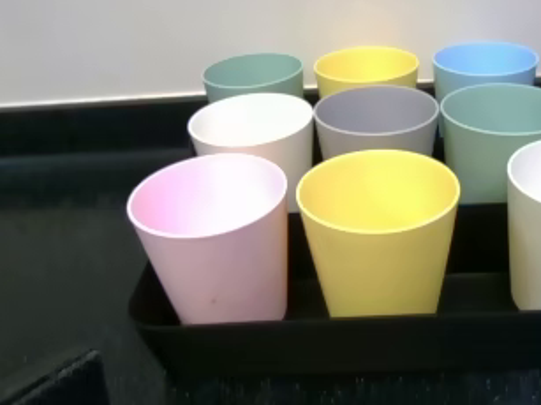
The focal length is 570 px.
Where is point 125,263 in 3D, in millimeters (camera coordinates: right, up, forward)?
(-96, -42, 403)

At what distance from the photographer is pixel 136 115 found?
53.0 cm

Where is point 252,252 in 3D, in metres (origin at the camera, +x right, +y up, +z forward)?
(-0.007, -0.023, 0.267)

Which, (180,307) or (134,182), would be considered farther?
(134,182)

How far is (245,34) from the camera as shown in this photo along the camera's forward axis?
19.69 inches

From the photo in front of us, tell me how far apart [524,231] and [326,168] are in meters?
0.102

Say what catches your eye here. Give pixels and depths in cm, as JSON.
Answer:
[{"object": "black tray", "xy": [395, 351], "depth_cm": 27.1}]

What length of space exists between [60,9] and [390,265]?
15.78 inches

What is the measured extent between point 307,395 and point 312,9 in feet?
1.065

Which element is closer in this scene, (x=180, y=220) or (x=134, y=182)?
(x=180, y=220)

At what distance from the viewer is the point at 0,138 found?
559mm

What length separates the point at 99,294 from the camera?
37.5cm

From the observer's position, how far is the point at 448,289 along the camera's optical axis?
0.324 m

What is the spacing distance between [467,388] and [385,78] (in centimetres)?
24.0

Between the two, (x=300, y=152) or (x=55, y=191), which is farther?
(x=55, y=191)

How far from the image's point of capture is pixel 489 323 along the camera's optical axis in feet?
0.829

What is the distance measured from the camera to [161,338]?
0.280 meters

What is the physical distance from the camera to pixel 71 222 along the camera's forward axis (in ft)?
1.504
